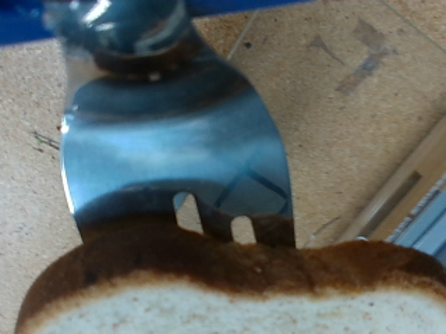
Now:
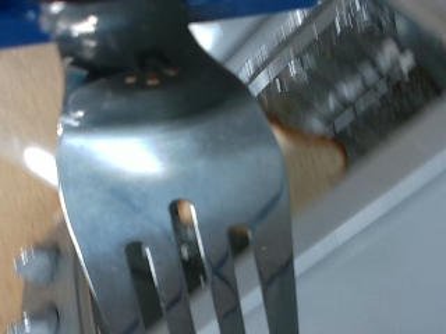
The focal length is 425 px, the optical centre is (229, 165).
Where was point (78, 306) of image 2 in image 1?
out of view
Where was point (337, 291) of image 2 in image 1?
out of view
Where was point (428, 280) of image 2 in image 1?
out of view
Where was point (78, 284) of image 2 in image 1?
out of view
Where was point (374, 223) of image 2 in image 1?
out of view
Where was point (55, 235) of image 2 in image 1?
out of view
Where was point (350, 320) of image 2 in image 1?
out of view
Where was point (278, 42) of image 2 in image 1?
out of view
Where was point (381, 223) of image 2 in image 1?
out of view
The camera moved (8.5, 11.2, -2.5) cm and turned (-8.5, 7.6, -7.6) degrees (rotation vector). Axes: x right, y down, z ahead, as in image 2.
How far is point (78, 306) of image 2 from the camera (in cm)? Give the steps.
Same point in image 1: out of view, so can't triangulate
Depth ≈ 30.5 cm
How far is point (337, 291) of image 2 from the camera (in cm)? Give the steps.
Same point in image 1: out of view, so can't triangulate
Depth ≈ 22.1 cm
